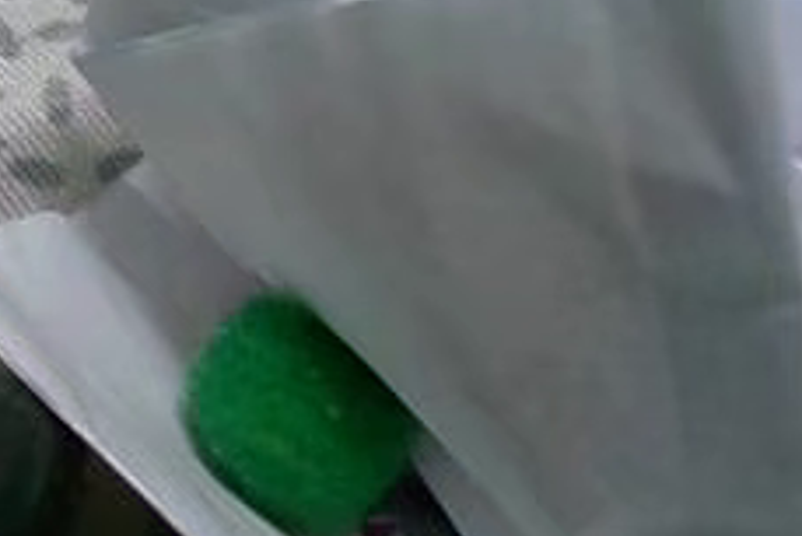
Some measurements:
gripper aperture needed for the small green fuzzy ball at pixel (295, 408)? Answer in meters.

0.017m

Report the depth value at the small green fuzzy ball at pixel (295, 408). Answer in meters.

0.100m

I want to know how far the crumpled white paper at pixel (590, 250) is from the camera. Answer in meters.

0.081m

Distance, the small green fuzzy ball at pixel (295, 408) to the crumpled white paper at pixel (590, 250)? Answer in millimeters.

27mm

